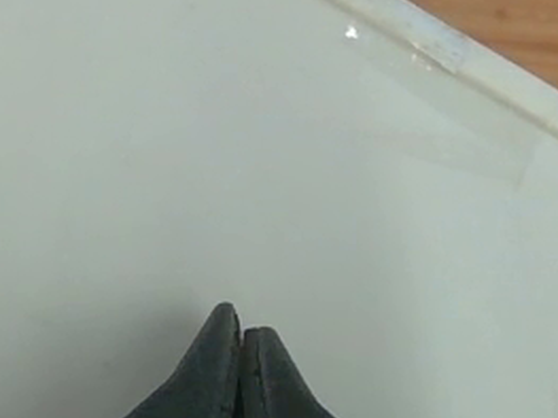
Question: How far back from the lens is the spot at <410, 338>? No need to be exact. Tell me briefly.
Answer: Its depth is about 6 inches.

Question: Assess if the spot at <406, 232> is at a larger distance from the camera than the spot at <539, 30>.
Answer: no

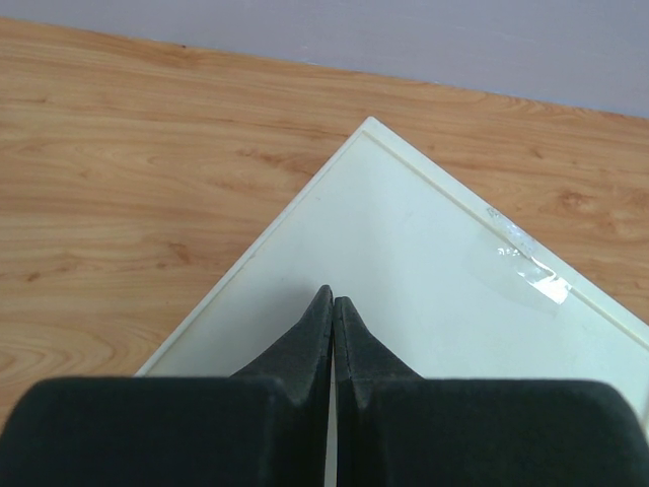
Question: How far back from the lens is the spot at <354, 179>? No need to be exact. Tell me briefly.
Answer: Its depth is about 7 inches.

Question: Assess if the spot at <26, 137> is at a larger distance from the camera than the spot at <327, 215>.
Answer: yes

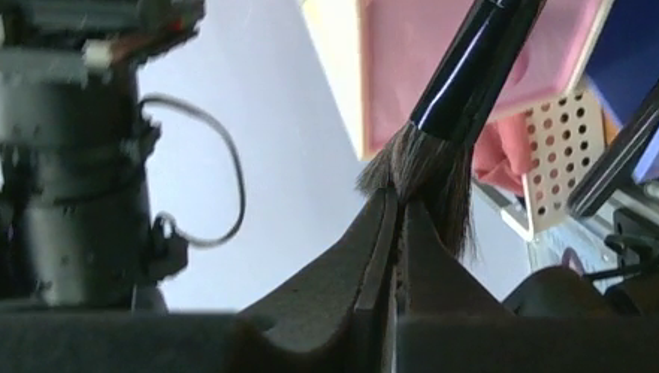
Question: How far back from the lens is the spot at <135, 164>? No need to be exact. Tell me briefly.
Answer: Its depth is about 12 inches.

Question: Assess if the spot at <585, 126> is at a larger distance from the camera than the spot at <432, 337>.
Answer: yes

